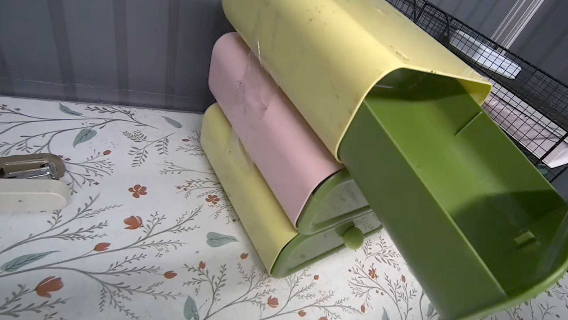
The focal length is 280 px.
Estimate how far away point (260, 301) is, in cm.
26.6
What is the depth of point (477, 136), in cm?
28.7
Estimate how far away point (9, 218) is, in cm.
22.7
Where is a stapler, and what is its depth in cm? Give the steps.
Pixel: (10, 181)
Edges: (6, 156), (10, 212)
Size in pixels = √((10 − 6)² + (212 − 156)²) = 56 px
True size ≈ 4.5 cm
Distance from the camera = focal length × true size / size in pixels = 280 × 4.5 / 56 = 22.5 cm
